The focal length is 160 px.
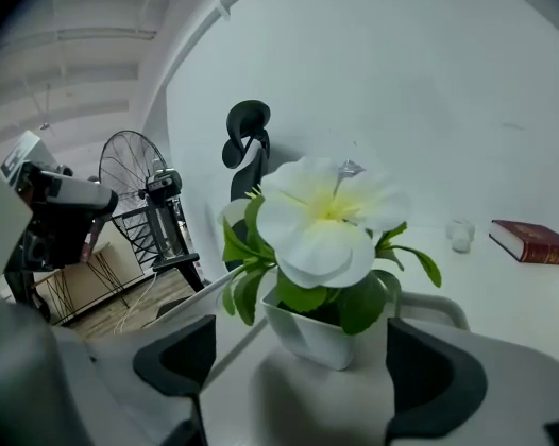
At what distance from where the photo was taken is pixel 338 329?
76 mm

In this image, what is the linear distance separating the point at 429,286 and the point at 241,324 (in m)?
0.268

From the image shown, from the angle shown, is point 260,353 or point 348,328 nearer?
point 348,328

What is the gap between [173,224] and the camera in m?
0.942

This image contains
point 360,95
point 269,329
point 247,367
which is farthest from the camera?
point 360,95

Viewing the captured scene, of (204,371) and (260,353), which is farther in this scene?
(260,353)

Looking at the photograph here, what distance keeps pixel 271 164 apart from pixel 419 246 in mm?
593

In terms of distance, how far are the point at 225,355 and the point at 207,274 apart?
1.636 metres

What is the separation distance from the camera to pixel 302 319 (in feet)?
0.294

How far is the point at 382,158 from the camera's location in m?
0.393

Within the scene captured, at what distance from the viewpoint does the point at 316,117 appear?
48.7 cm

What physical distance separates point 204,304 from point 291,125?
1.989 feet

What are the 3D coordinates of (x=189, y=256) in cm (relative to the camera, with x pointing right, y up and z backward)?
(-46.1, -16.3, -76.9)

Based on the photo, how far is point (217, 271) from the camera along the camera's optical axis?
4.458 ft

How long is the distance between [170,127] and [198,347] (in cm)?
186.1

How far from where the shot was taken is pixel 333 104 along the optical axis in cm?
43.8

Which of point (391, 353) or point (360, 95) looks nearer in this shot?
point (391, 353)

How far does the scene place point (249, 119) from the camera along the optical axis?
431 millimetres

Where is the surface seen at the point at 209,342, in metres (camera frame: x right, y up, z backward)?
(-0.046, -0.074, -0.084)

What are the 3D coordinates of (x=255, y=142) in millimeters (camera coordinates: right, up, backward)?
(-97, 313, -602)

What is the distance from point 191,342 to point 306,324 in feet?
0.225

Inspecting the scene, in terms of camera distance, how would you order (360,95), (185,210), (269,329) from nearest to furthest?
1. (269,329)
2. (360,95)
3. (185,210)

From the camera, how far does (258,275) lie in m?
0.108
